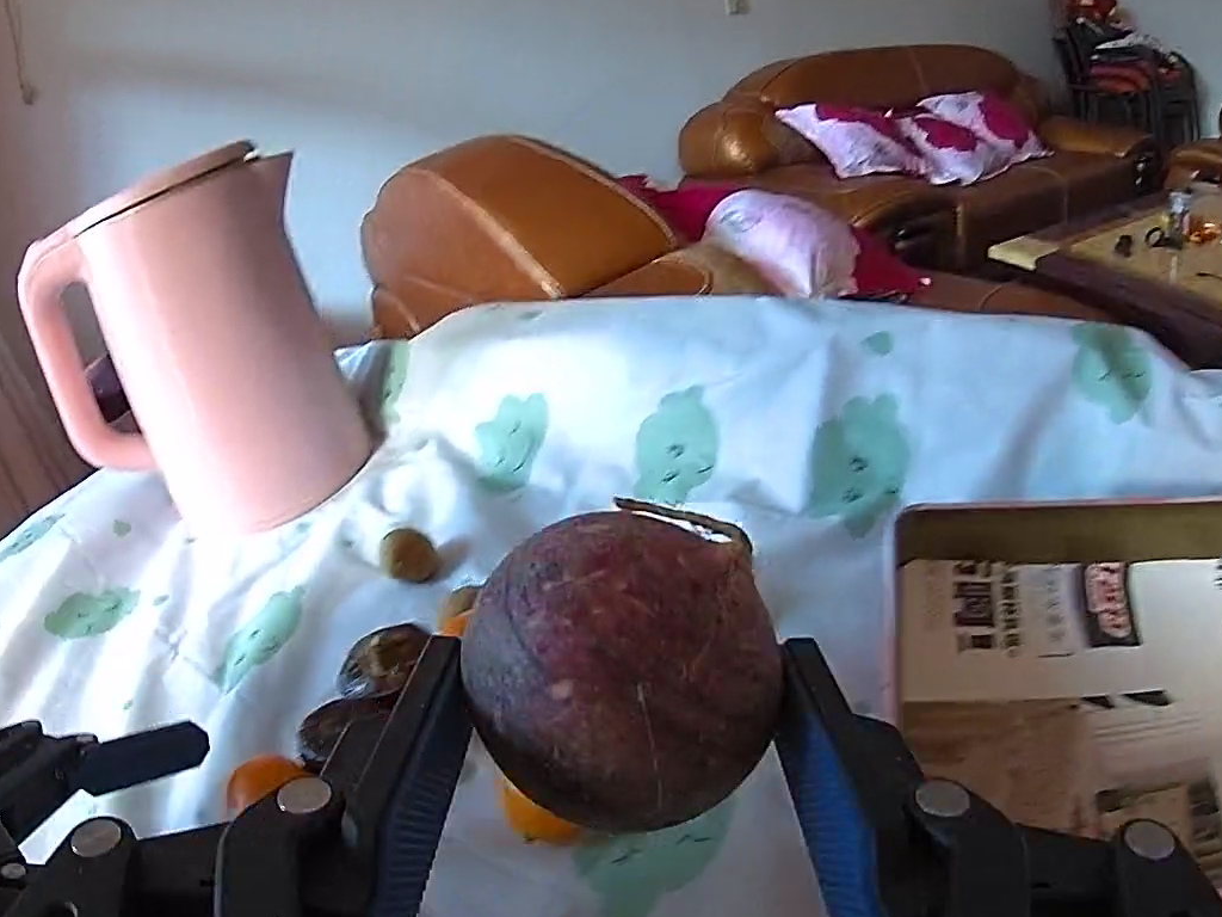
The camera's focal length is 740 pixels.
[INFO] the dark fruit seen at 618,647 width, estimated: 4 centimeters
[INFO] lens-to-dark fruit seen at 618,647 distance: 9 centimeters
